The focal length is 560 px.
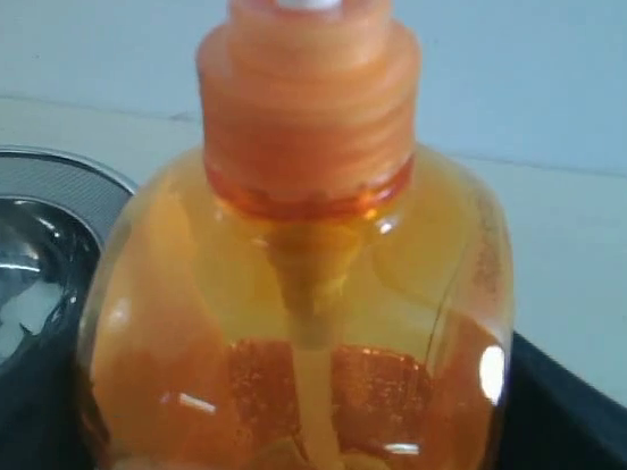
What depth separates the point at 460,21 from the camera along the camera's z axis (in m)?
0.41

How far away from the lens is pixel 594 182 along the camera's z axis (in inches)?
18.58

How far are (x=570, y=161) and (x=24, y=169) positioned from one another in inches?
16.32

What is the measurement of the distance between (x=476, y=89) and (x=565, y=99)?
2.64 inches

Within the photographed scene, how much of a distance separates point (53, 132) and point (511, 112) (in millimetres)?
386

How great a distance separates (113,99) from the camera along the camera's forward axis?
1.627 feet

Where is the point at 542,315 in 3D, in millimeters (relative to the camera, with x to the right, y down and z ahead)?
(142, 49, 360)

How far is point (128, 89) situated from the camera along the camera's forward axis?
486 mm

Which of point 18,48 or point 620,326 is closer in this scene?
point 620,326

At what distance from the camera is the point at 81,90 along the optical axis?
493 millimetres

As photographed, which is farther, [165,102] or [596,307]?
[165,102]

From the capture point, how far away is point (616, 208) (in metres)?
0.45

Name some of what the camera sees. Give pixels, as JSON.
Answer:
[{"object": "ribbed orange collar", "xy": [307, 78]}]

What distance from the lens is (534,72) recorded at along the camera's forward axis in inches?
16.77

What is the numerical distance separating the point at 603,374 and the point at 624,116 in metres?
0.22

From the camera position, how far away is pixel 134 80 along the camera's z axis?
0.48 meters

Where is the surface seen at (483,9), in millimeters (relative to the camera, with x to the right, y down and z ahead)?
(121, -161, 397)

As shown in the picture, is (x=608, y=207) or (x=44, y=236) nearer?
(x=44, y=236)
